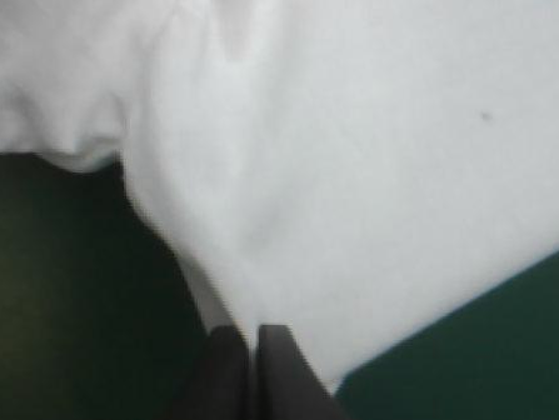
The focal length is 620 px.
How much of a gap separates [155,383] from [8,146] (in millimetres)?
77

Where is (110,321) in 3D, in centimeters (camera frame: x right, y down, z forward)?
(-4.7, 3.1, 16.9)

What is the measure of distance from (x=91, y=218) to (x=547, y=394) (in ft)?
0.476

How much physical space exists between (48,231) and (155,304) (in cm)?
3.5

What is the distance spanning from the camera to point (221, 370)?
0.097m

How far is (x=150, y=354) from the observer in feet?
0.569

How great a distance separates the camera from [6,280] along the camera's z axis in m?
0.162

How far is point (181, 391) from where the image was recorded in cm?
9.1

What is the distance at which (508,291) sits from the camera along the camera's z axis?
0.186 meters

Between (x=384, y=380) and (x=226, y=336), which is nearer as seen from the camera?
(x=226, y=336)

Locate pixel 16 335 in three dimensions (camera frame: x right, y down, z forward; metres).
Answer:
(-0.071, 0.034, 0.165)

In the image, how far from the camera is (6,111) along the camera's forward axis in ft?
0.471

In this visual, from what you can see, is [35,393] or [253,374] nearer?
[253,374]

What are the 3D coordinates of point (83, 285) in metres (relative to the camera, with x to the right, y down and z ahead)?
(-0.053, 0.021, 0.166)

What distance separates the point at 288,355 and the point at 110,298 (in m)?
0.081

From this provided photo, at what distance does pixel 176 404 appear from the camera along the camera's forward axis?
0.087 meters

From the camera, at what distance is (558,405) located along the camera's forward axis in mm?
196

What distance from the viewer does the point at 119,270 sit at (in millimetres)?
166

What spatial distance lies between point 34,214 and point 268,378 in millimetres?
94

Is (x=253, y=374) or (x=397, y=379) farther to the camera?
(x=397, y=379)

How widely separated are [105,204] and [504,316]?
11.9cm
